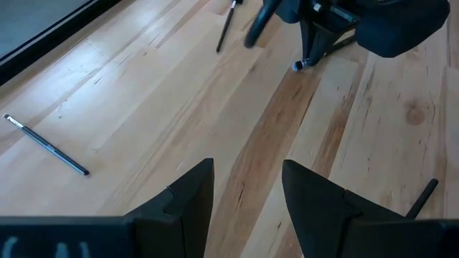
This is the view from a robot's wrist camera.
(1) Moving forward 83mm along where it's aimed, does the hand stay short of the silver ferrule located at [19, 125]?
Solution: yes
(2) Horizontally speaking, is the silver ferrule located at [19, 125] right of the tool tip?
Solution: no
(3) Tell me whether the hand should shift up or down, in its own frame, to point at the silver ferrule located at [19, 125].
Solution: down
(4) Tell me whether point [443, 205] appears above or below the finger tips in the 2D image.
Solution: below
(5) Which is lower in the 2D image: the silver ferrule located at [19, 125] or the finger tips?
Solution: the finger tips
